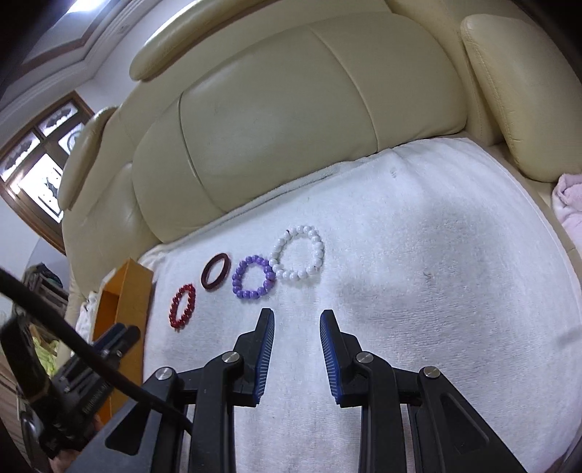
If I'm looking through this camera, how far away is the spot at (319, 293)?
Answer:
Roughly 0.207m
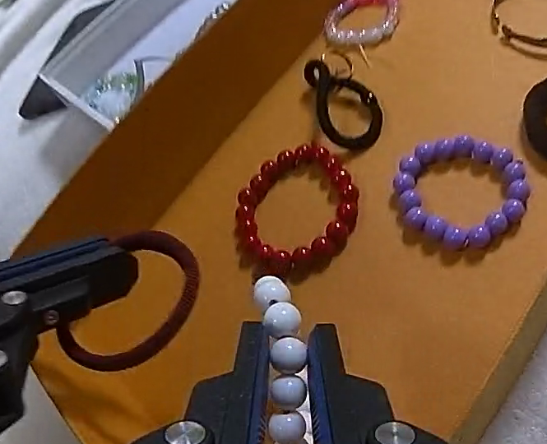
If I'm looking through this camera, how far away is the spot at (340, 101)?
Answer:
Roughly 0.258m
